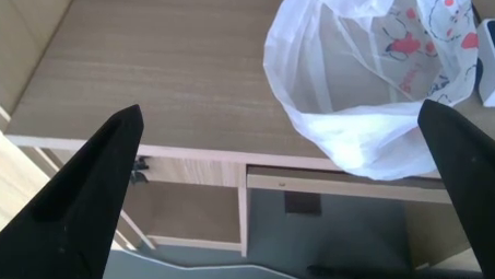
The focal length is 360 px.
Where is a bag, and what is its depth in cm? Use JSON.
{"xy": [370, 42], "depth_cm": 55.4}
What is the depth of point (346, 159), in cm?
40.7
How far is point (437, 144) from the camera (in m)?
0.12
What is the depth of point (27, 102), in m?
0.49
